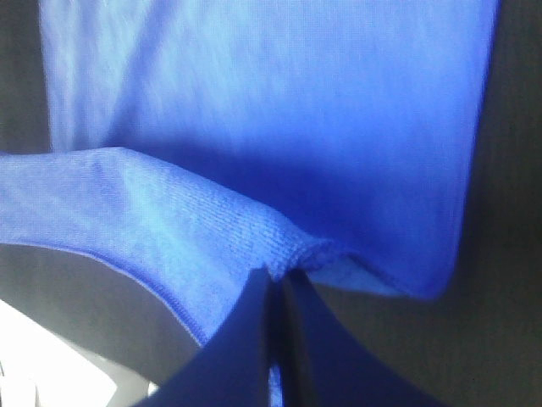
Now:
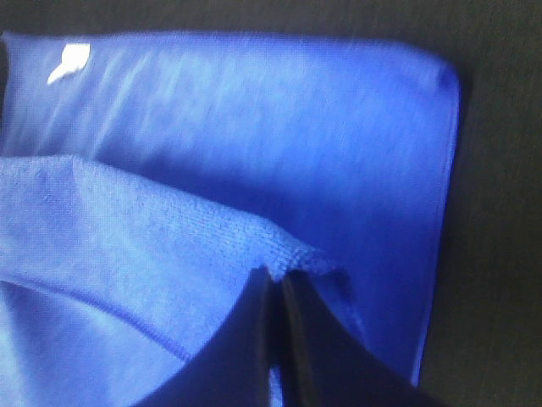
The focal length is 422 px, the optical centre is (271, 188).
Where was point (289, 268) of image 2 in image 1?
moved
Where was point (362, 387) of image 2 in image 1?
on the gripper
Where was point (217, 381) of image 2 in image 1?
on the gripper
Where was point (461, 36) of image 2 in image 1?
out of view
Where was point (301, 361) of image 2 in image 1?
on the gripper
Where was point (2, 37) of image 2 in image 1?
out of view
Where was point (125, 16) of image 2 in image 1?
out of view
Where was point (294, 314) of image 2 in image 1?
on the gripper
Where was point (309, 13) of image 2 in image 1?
out of view
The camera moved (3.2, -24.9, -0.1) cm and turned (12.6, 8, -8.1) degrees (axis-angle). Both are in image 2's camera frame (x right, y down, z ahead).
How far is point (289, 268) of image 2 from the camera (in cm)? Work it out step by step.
Same point in image 1: it moved, so can't triangulate
Depth ≈ 11.4 cm
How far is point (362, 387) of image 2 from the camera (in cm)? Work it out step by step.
Same point in image 1: it moves with the camera, so can't triangulate
Depth ≈ 6.4 cm
